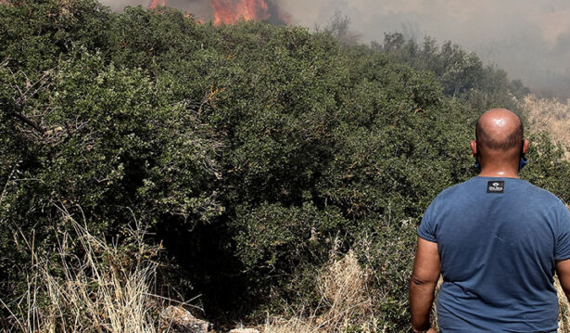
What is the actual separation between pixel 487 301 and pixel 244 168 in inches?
189

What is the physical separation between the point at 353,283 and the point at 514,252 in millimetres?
4136

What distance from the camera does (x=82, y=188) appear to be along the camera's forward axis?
4.77 m

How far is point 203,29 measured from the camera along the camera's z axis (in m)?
15.0

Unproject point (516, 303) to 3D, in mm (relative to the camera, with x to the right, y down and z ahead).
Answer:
(1063, 623, 2210)

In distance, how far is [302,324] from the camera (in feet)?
18.9

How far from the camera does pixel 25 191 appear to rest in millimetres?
4286

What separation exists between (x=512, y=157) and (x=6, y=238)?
3780mm

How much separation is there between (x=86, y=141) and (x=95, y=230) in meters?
1.03

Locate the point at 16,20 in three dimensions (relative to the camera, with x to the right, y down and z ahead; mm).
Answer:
(-5120, -2788, 9031)

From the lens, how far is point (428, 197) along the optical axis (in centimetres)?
697

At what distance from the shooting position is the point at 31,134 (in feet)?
16.7

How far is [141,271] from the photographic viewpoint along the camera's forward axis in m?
4.74

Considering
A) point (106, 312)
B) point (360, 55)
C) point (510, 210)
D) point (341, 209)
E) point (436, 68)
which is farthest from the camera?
point (436, 68)

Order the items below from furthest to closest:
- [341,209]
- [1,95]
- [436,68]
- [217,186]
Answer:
[436,68], [341,209], [217,186], [1,95]

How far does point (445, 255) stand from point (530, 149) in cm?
747

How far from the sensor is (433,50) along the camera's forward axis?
2900 cm

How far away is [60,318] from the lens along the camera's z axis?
3863 mm

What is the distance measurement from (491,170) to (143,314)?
3.09 m

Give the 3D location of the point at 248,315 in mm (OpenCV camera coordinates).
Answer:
(-484, 2012, 6681)

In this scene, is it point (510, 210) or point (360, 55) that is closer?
point (510, 210)

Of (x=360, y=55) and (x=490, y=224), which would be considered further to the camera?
(x=360, y=55)

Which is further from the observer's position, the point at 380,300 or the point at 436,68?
the point at 436,68
